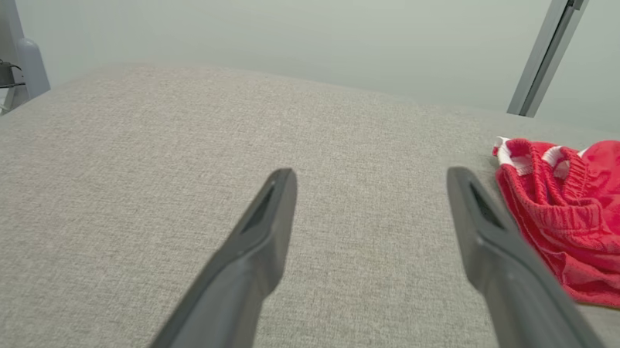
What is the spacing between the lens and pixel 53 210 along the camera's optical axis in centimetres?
26.0

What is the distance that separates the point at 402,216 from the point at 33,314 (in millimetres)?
204

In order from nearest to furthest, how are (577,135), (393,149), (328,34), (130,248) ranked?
(130,248) < (393,149) < (577,135) < (328,34)

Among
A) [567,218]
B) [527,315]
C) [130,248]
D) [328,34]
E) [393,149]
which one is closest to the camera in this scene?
[527,315]

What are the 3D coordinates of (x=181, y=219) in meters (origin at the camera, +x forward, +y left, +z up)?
(0.254, 0.078, -0.028)

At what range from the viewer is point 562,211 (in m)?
0.200

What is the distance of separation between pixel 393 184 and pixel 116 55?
2.224 feet

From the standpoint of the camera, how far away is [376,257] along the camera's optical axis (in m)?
0.231

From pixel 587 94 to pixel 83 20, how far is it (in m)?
0.966

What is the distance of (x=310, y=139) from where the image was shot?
0.337 m

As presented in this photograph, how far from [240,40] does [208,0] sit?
8.2cm

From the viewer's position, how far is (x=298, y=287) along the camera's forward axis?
0.706ft

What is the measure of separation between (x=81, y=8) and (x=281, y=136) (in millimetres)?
592

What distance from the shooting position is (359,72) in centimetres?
70.9

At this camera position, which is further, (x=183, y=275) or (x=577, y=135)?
(x=577, y=135)

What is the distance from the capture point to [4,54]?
1481 mm

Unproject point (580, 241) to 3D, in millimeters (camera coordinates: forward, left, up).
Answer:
(195, -153, -40)

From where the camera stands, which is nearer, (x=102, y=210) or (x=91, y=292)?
(x=91, y=292)

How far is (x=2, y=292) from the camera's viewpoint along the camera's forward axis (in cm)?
21.4

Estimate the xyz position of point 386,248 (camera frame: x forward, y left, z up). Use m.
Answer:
(0.237, -0.047, -0.047)

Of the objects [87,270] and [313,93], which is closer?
[87,270]

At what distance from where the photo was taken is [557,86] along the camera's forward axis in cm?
67.9

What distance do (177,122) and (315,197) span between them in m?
0.153
